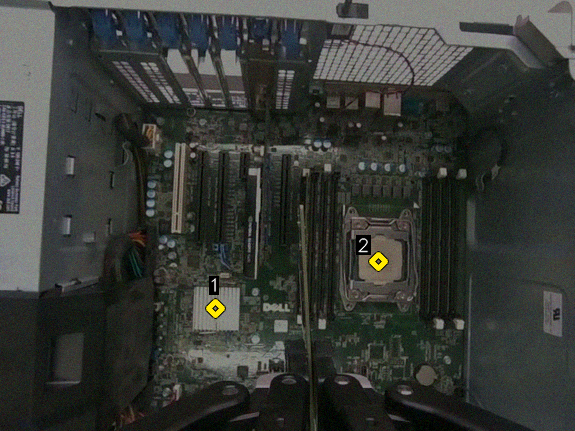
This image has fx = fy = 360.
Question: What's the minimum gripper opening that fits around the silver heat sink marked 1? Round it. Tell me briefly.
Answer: Around 0.04 m across.

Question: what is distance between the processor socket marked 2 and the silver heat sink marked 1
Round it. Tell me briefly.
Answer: Looks like 0.16 m.

